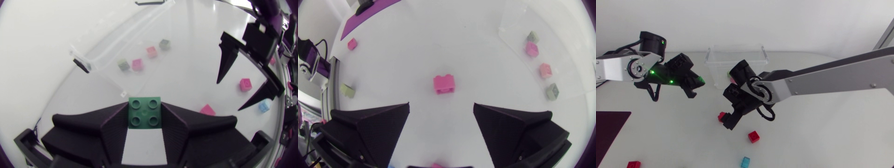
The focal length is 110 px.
Input: Between the brick at pixel x=444, y=84 and pixel x=496, y=82, what's closest to the camera?
[A] the brick at pixel x=444, y=84 [B] pixel x=496, y=82
Output: A
Input: Which lies at a shorter distance from the camera: pixel x=448, y=130 or pixel x=372, y=28?
[A] pixel x=448, y=130 [B] pixel x=372, y=28
Output: A
Input: dist the brick at pixel x=444, y=84 to pixel x=507, y=78?
[A] 5.2 inches [B] 3.5 inches [C] 2.3 inches [D] 1.6 inches
Output: A
Input: Ranking pixel x=490, y=123 and pixel x=507, y=78 by distance from the camera, which comes out farther?
[A] pixel x=490, y=123 [B] pixel x=507, y=78
Output: B
Input: Less than 10 inches from the camera: is that where pixel x=488, y=87 is?
[A] Yes [B] No
Output: A
